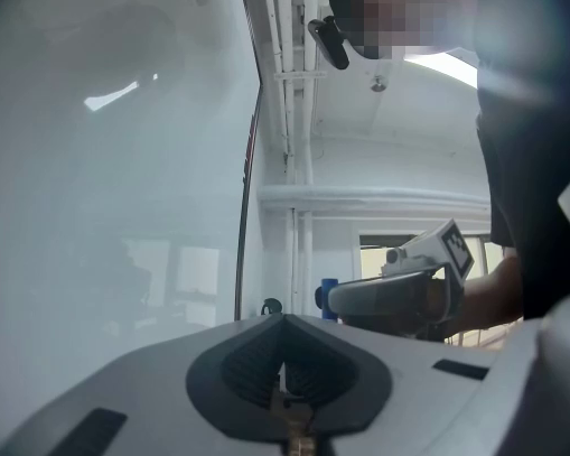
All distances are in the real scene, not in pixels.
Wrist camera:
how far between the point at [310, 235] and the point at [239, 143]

About 172.2 cm

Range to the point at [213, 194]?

About 17.9 cm

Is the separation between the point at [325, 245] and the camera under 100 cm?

No

